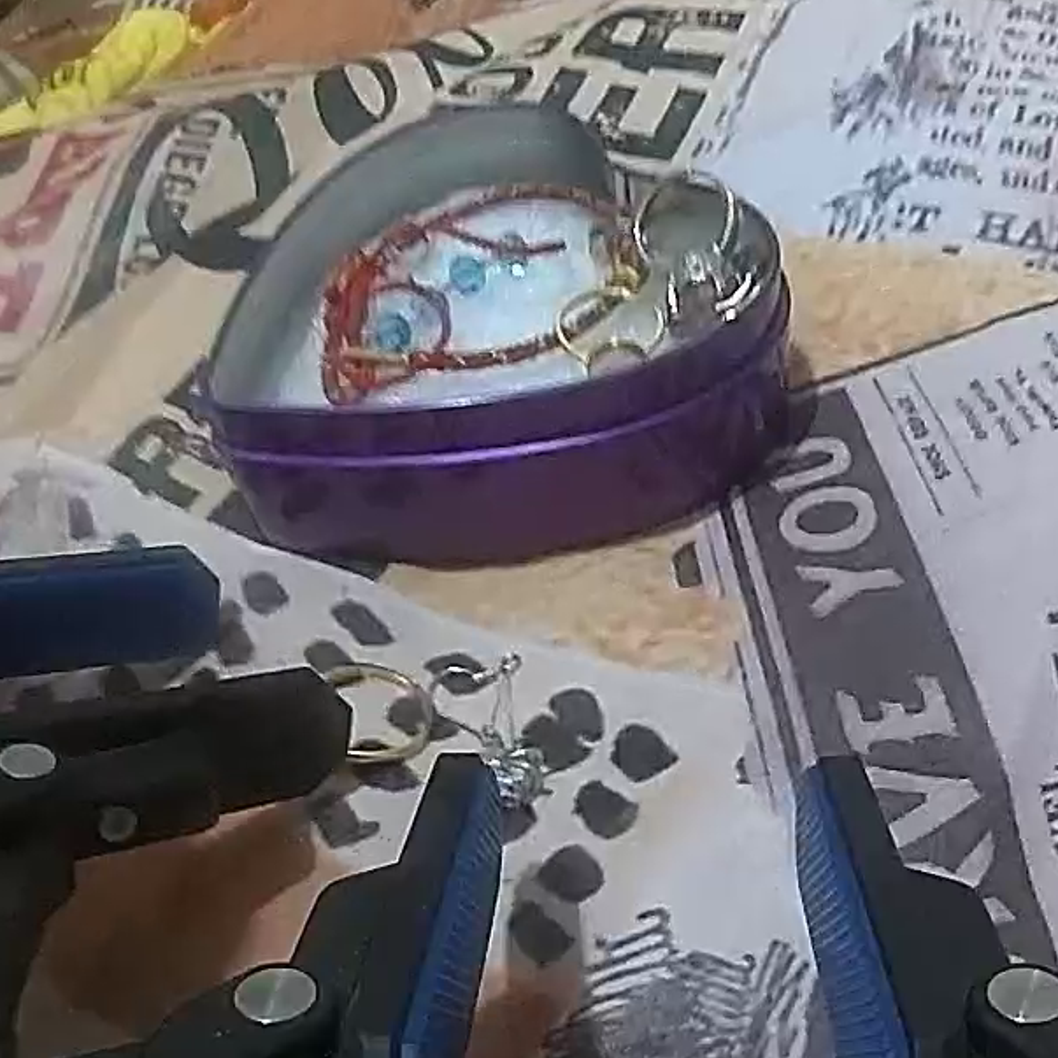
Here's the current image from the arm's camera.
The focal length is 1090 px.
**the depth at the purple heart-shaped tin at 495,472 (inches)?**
6.7in.

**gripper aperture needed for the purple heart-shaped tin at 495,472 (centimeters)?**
10.0cm.

